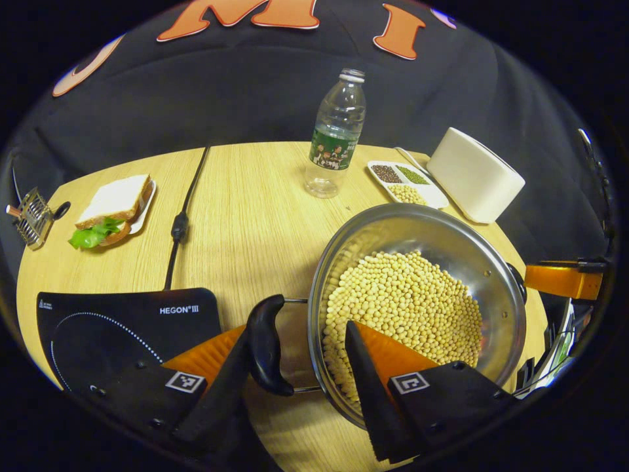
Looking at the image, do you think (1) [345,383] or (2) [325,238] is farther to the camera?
(2) [325,238]

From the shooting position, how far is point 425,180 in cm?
40.2

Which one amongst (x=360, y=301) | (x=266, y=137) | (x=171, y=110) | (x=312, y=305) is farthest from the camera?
(x=266, y=137)

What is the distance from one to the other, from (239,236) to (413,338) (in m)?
0.241

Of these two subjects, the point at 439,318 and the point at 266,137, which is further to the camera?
the point at 266,137

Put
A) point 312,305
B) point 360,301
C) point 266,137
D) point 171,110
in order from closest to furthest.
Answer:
point 312,305
point 360,301
point 171,110
point 266,137

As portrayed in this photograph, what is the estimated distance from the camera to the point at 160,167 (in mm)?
309

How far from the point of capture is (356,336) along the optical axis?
122 millimetres

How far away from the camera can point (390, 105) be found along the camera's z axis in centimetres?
46.2

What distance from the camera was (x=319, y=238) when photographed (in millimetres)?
261

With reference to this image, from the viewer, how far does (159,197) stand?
256 mm

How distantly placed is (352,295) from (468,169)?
38.4 centimetres

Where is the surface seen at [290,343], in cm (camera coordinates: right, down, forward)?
(-2.0, 11.2, 16.8)

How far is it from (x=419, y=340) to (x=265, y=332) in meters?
0.170

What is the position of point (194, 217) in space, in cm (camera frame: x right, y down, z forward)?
(-16.0, -2.9, 24.6)

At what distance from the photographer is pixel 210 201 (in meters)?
0.270

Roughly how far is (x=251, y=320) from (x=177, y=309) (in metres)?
0.061

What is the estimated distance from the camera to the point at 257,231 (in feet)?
0.820

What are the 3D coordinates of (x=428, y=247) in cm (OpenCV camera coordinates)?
(14.7, 1.6, 24.0)

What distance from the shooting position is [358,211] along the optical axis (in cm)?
31.1

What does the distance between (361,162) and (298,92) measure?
23.8cm

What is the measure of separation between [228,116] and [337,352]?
516 millimetres

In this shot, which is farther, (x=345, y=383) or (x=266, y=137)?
(x=266, y=137)
